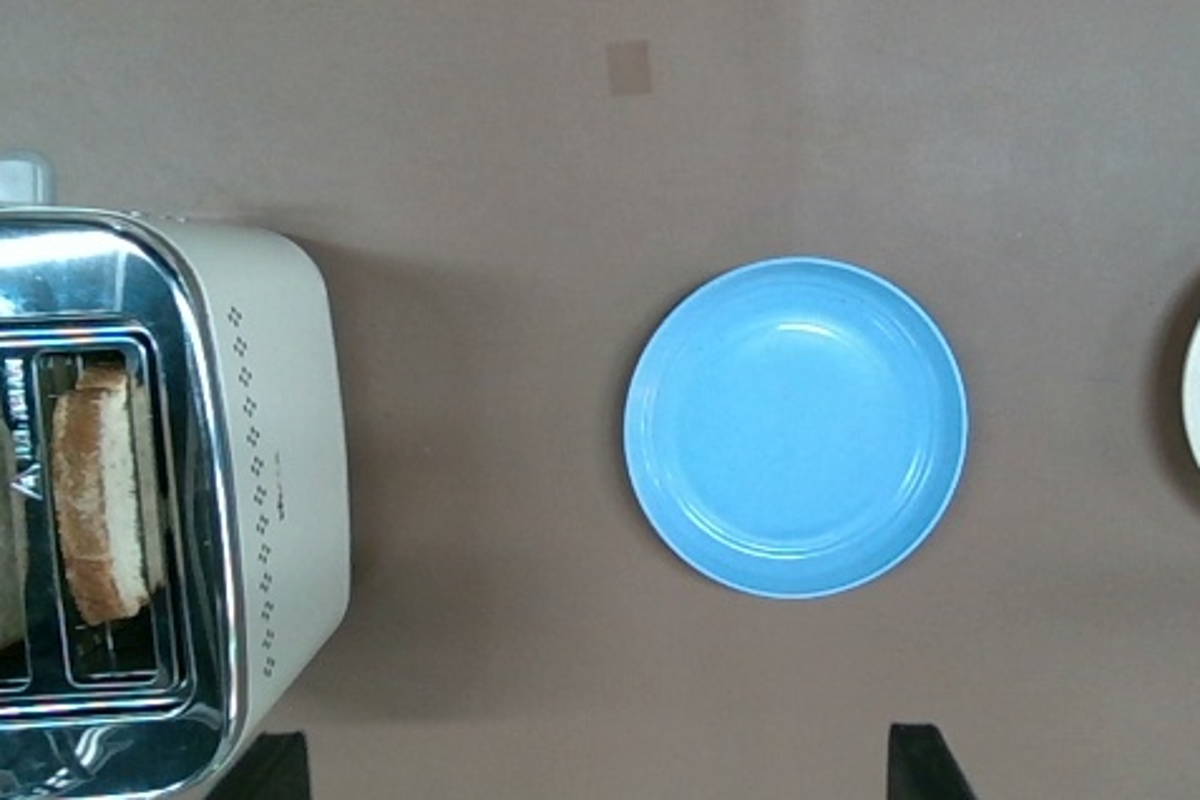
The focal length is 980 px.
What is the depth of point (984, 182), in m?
0.57
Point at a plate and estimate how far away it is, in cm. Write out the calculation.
Pixel: (796, 403)
Edges: (625, 428), (967, 428)
Apparent size = 967 - 625 = 342 px
True size: about 19.9 cm
Distance from the camera = focal length * true size / apparent size = 980 * 19.9 / 342 = 57.0 cm
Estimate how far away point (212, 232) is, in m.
0.45
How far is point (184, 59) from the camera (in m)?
0.54
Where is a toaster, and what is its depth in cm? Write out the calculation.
Pixel: (18, 293)
Edges: (89, 211), (118, 799)
Apparent size = sqrt((118 - 89)^2 + (799 - 211)^2) = 589 px
True size: about 24.5 cm
Distance from the camera = focal length * true size / apparent size = 980 * 24.5 / 589 = 40.8 cm
